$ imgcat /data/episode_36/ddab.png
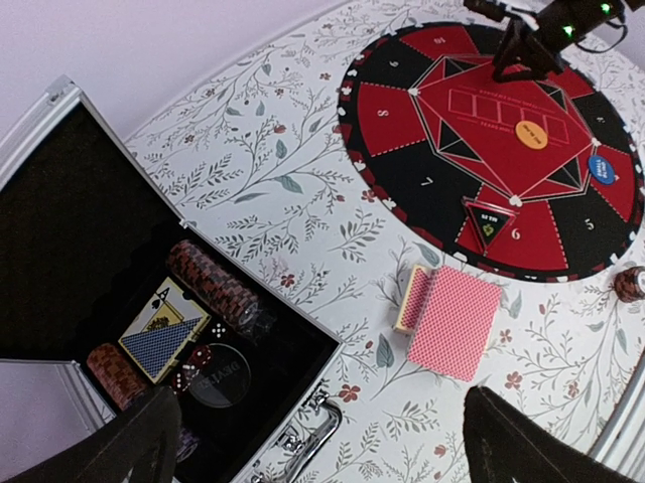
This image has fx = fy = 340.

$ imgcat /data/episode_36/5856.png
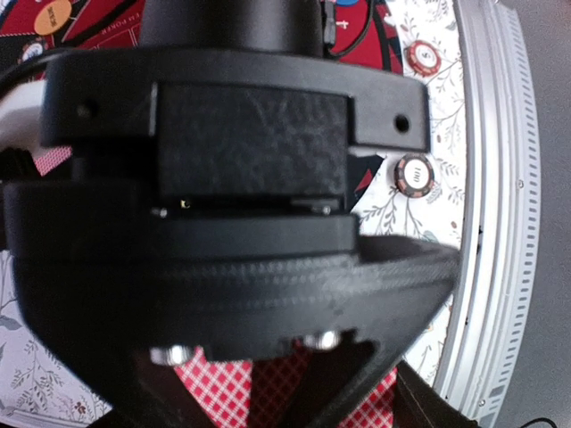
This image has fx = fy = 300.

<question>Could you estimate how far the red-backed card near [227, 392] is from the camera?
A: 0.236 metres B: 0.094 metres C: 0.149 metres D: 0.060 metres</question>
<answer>D</answer>
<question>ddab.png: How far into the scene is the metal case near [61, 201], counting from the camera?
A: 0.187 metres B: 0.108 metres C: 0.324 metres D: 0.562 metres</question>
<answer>A</answer>
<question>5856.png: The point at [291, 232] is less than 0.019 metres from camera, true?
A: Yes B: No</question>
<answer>B</answer>
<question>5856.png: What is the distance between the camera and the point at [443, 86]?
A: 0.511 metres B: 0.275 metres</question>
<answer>B</answer>
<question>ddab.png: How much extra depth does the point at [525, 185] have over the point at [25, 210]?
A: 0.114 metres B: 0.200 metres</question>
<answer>B</answer>
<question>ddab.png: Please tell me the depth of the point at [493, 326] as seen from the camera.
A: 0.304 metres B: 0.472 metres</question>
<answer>A</answer>
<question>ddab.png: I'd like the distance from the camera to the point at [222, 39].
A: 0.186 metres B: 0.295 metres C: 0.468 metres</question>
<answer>C</answer>
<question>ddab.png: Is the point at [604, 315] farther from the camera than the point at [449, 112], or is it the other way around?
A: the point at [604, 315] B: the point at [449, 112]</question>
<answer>B</answer>
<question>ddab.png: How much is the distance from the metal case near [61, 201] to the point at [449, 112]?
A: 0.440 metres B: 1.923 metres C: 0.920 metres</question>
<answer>A</answer>
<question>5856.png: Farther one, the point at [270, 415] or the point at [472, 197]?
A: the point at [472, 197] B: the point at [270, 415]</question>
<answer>A</answer>
